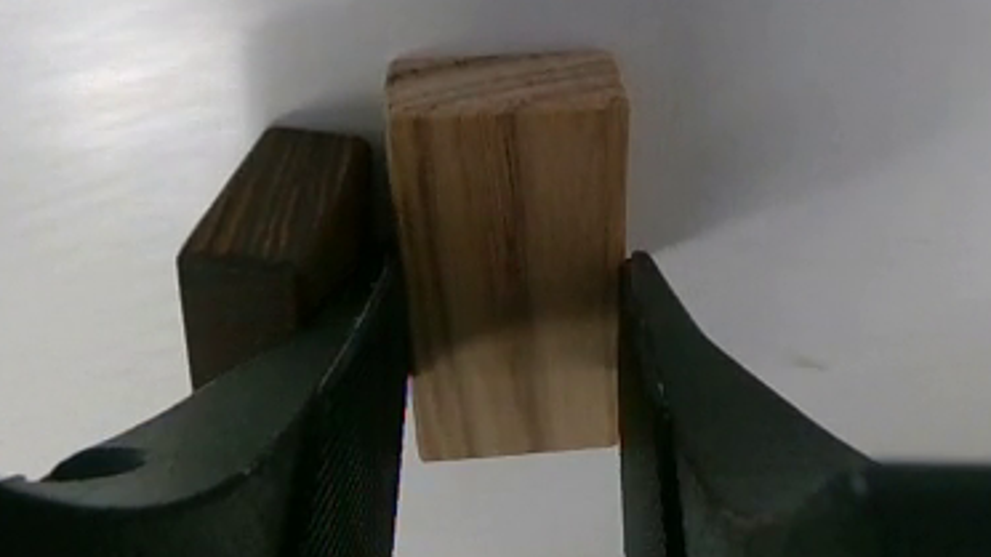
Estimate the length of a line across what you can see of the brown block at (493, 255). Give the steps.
Physical size ≈ 2.8 cm
Edge pixels: (404, 260), (625, 250)
Apparent size = √((625 − 404)² + (260 − 250)²) = 221 px
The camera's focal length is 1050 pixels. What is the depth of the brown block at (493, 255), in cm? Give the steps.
Depth = focal length × physical size ÷ apparent size = 1050 × 2.8 ÷ 221 = 13.3 cm
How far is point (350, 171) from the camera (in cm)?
12.9
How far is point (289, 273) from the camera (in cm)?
11.1
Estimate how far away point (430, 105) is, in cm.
12.3
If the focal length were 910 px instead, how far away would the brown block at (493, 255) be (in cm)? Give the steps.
Depth = focal length × physical size ÷ apparent size = 910 × 2.8 ÷ 221 = 11.5 cm
